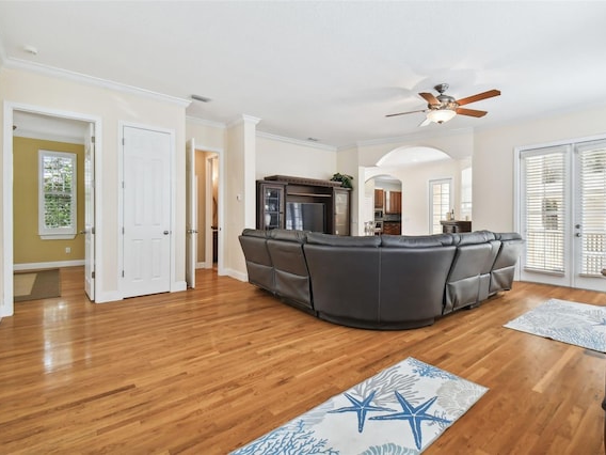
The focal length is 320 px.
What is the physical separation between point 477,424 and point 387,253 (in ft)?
4.76

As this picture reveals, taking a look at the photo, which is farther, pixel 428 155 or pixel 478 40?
pixel 428 155

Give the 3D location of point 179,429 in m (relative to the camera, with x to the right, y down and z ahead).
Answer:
(-0.64, 1.06, 1.68)

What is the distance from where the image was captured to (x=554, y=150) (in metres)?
4.98

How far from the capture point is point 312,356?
8.34 feet

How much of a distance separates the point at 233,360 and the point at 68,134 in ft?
22.7

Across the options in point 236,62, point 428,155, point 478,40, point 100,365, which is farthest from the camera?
point 428,155

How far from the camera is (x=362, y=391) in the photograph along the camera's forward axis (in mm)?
2003

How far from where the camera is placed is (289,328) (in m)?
3.18

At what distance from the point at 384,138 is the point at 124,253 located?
5.37m

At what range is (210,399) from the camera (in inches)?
77.1

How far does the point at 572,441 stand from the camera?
1.54 m

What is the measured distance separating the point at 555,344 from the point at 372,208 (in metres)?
8.86

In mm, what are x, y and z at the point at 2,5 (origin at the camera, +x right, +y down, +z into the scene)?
(-2451, -1811, 2684)

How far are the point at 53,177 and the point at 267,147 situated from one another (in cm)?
472

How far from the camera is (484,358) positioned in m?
2.47

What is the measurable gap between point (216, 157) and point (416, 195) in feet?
21.3

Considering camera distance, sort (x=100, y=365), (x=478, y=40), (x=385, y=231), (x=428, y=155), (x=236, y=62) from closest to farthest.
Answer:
(x=100, y=365) → (x=478, y=40) → (x=236, y=62) → (x=428, y=155) → (x=385, y=231)

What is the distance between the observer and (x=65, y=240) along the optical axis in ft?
23.9

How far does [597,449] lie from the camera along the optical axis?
1.48 m

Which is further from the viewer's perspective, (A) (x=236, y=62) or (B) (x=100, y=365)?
(A) (x=236, y=62)

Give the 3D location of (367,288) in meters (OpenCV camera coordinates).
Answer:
(0.62, 0.58, 2.99)

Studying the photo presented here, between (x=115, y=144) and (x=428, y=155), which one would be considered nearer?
(x=115, y=144)
